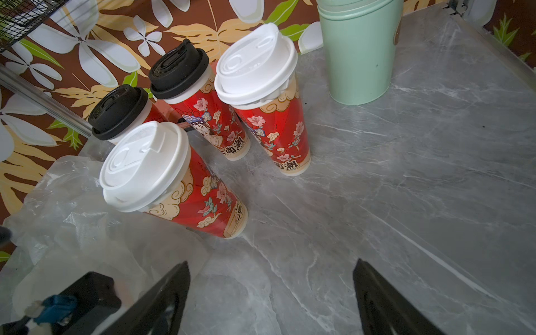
[request] Where does the lid near (177, 70) sit, left or right, with respect to the gripper? Format: JSON
[reply] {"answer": "left"}
[request] 90 mm forward along the gripper axis — would that still leave it short of the lid near (177, 70)? Format: JSON
[reply] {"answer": true}
[request] Figure out if the end effector must move up or down in its own image frame to point at the lid near (177, 70). Format: JSON
[reply] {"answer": "up"}
